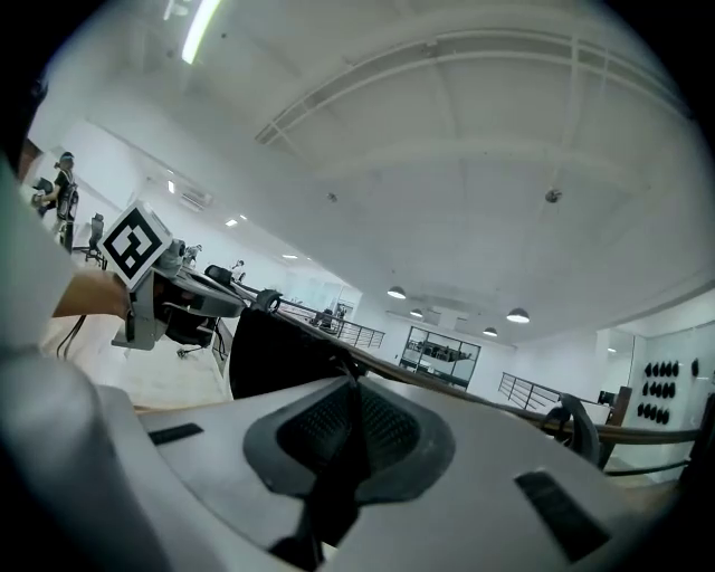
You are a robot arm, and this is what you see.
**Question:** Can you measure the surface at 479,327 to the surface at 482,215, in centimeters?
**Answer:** Close to 435.8 cm.

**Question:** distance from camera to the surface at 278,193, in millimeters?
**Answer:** That's 2619 mm.

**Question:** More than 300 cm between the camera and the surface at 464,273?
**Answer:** Yes.

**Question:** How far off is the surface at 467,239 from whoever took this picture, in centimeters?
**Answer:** Looks like 291.6 cm.

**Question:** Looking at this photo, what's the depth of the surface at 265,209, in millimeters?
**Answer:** Roughly 2604 mm from the viewpoint.

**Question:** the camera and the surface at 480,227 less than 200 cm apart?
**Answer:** No.

